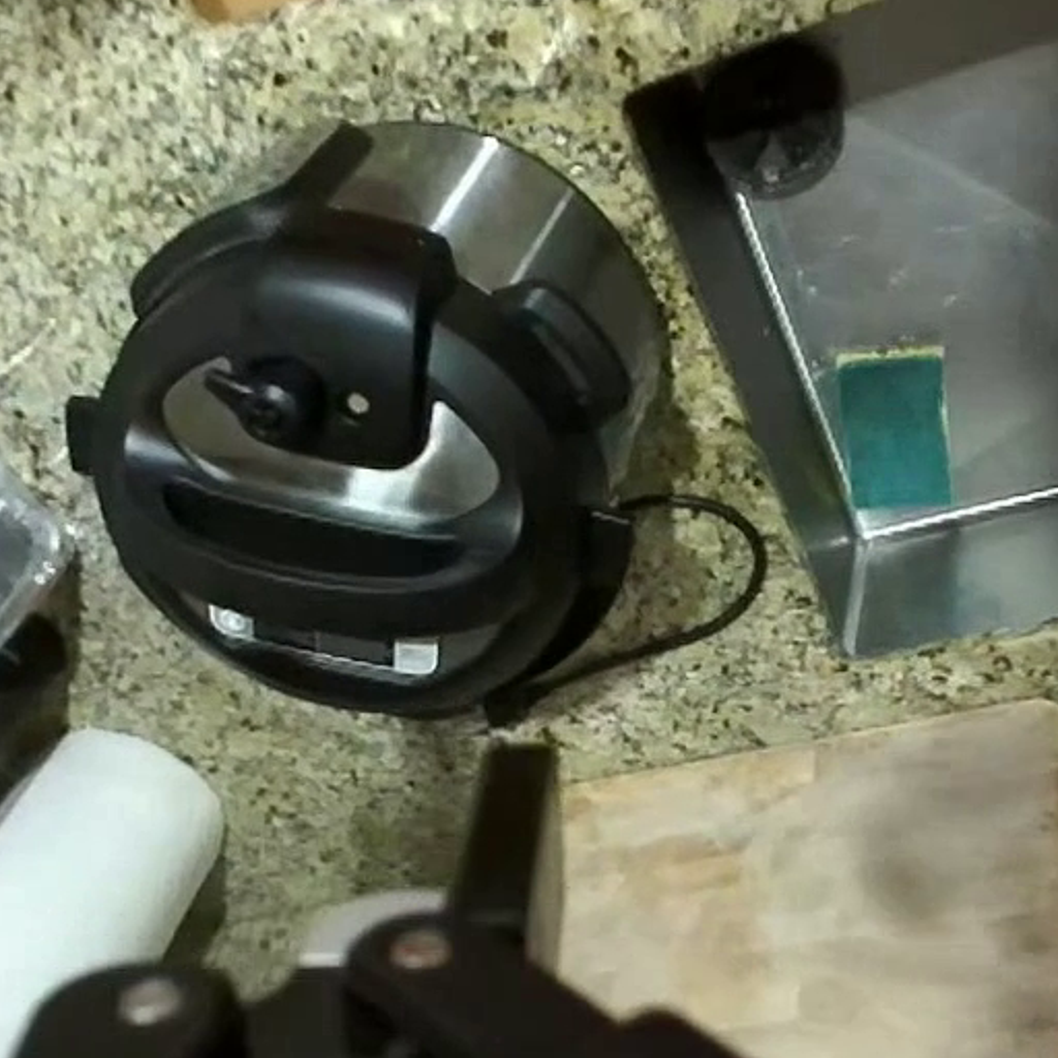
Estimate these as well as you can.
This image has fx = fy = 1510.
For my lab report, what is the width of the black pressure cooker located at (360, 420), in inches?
9.6 inches
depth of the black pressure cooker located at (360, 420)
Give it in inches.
24.4 inches
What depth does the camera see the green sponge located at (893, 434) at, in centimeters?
103.6 centimeters
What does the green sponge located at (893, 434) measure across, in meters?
0.073 meters
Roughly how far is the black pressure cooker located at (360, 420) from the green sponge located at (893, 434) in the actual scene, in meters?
0.500 meters
